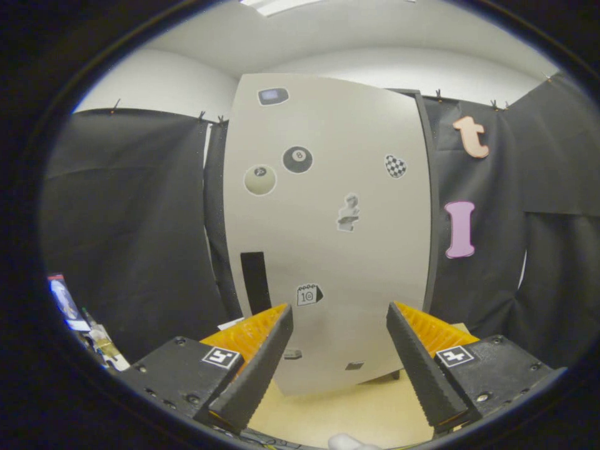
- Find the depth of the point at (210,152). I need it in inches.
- Close to 55.7 in.
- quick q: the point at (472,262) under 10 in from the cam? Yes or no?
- no
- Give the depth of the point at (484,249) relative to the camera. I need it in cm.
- It's roughly 74.9 cm from the lens.
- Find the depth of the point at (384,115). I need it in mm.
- Maybe 295 mm.
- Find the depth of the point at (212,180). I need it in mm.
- I'd say 1361 mm.
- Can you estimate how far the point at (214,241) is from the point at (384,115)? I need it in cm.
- I get 131.0 cm.
